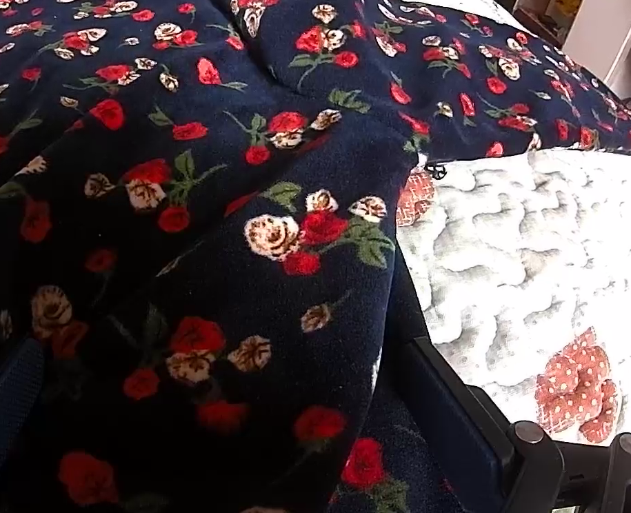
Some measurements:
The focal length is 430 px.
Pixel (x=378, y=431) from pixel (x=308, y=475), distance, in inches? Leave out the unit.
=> 1.1
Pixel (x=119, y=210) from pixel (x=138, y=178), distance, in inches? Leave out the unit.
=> 0.5
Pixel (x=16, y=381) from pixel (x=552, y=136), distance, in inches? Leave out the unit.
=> 10.2
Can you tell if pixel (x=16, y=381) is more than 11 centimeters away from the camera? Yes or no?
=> No.
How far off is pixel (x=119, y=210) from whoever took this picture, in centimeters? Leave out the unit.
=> 10.3
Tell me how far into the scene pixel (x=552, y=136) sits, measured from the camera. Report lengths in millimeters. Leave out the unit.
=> 209
